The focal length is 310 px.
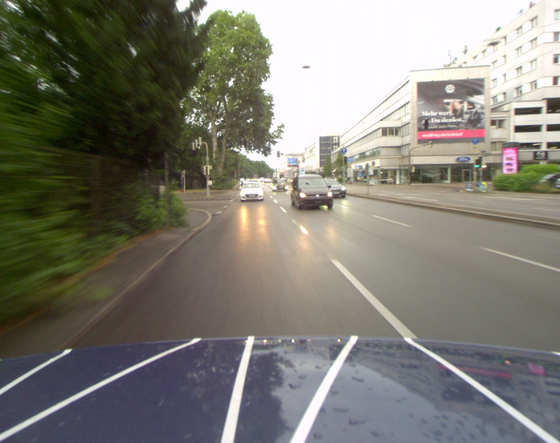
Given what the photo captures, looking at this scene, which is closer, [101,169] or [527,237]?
[101,169]

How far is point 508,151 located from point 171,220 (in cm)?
3693

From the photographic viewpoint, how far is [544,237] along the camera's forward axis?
8.55 metres

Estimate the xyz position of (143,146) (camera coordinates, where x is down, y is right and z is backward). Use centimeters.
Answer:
(-188, -349, -722)

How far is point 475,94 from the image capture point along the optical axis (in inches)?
1945

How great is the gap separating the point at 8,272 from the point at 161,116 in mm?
4865

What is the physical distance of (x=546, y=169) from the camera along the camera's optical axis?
29873 millimetres

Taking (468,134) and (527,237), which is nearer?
(527,237)

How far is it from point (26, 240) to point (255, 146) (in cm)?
5202

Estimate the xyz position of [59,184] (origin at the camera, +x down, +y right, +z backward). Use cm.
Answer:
(-67, -406, -518)

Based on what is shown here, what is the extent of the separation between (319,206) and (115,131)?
44.9ft

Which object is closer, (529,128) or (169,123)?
(169,123)

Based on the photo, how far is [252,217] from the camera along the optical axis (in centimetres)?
1391

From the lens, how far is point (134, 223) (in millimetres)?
7417

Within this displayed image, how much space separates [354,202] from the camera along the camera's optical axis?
66.2 feet

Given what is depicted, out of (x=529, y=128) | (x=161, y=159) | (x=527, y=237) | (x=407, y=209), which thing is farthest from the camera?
(x=529, y=128)

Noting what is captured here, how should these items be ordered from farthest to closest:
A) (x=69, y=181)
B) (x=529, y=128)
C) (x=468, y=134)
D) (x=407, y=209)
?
(x=529, y=128)
(x=468, y=134)
(x=407, y=209)
(x=69, y=181)

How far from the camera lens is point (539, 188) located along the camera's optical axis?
26.4m

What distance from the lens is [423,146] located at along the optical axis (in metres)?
51.1

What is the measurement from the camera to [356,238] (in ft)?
28.3

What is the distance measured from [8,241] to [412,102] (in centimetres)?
5654

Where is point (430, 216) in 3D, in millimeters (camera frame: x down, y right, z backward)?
(-276, 5801, -12707)

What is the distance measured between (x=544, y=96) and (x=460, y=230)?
183 ft
